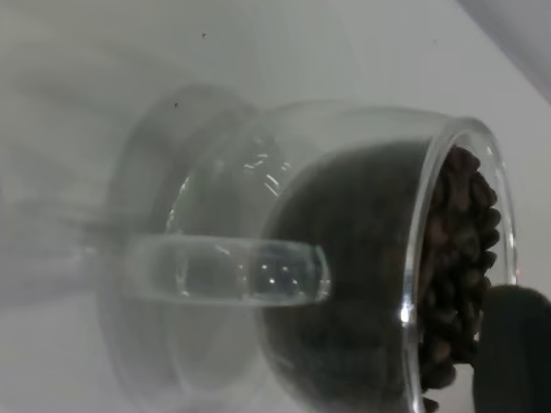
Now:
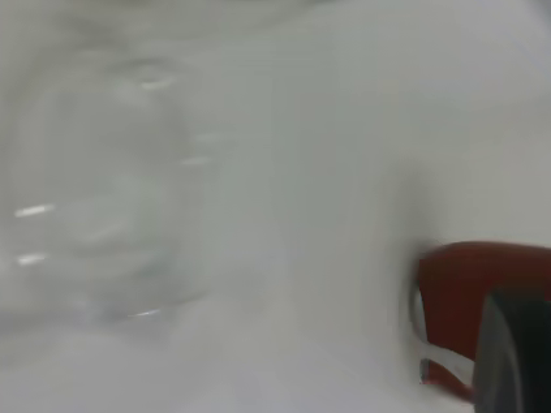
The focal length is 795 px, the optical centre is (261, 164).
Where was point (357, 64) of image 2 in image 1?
hidden
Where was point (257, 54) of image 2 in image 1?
hidden
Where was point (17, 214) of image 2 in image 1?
out of view
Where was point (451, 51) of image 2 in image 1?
[523, 265]
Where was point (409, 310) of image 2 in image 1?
out of view
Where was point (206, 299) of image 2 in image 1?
out of view
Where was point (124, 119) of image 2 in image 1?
out of view
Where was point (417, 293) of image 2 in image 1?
out of view
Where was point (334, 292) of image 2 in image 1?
out of view
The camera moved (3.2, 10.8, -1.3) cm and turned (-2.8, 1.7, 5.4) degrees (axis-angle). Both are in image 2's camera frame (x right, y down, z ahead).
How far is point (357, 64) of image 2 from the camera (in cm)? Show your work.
Match in image 1: hidden, so can't triangulate
Depth ≈ 42.9 cm
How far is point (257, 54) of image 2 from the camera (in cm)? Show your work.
Match in image 1: hidden, so can't triangulate
Depth ≈ 33.9 cm
